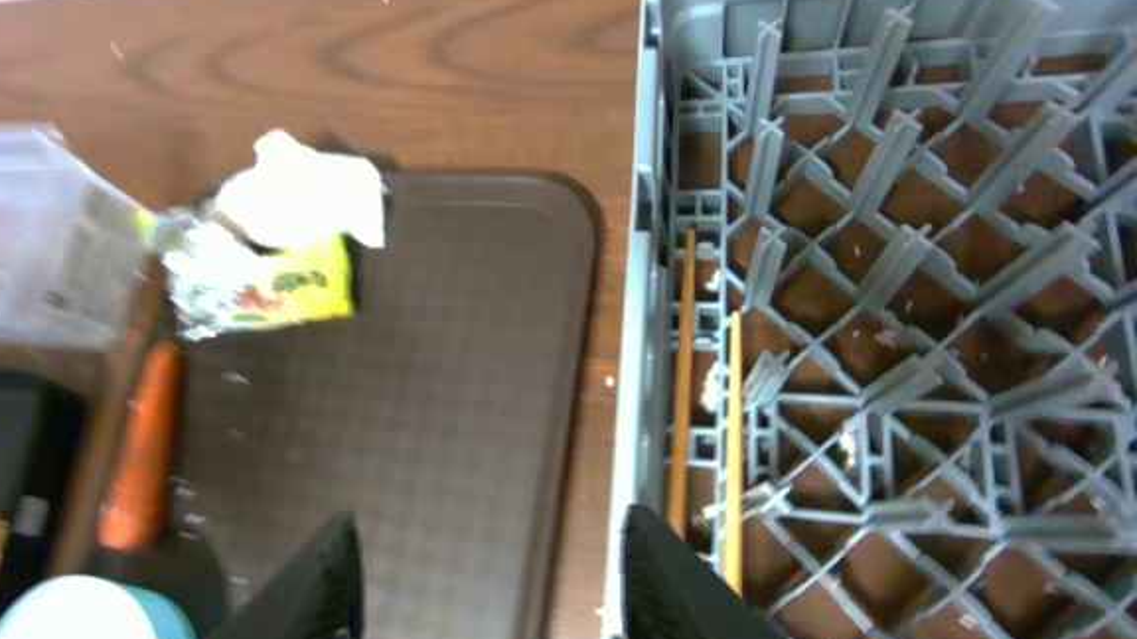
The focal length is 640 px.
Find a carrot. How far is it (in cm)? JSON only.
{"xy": [131, 527], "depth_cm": 38.5}
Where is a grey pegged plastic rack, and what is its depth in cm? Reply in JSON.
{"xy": [960, 75], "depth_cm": 34.0}
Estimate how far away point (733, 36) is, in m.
0.361
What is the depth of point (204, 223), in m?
0.418
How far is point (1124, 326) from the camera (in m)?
0.285
